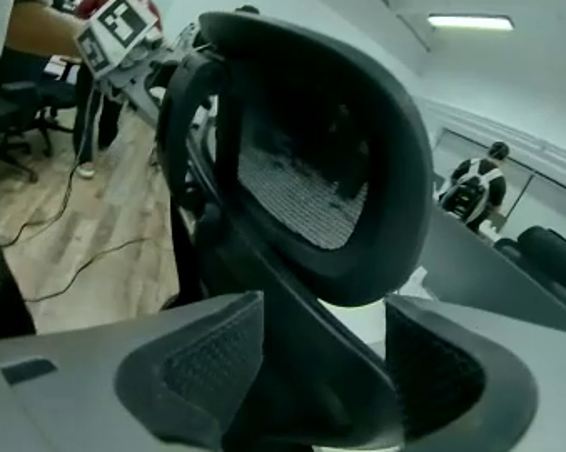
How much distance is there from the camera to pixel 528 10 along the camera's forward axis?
1390 millimetres

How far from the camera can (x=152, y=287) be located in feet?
4.241

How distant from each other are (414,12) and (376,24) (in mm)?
684

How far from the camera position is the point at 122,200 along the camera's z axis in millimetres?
1661

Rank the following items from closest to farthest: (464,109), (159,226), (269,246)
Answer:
1. (269,246)
2. (159,226)
3. (464,109)

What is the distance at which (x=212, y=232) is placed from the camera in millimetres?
218

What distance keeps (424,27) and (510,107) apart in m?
2.289

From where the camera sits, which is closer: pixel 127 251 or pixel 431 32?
pixel 127 251

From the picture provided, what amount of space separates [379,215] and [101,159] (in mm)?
2406

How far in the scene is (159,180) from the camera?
2086 millimetres

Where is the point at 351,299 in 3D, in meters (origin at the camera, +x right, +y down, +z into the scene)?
(0.049, 0.055, 0.183)

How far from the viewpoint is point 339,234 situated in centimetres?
18.2

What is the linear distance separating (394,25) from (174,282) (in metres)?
4.860

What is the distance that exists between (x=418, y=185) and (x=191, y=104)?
6.44 inches

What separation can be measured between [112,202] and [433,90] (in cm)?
483.6

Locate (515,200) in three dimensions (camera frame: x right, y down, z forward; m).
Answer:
(3.148, -0.181, 2.616)

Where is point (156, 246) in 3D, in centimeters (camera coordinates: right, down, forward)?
(-77.7, 14.2, 152.2)

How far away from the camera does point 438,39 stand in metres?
3.292

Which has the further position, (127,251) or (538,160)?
(538,160)

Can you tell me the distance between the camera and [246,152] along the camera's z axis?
0.710 ft

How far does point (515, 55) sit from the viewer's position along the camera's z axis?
213.9 cm

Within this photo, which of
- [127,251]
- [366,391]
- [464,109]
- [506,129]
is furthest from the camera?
[464,109]

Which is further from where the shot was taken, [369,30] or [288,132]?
[369,30]
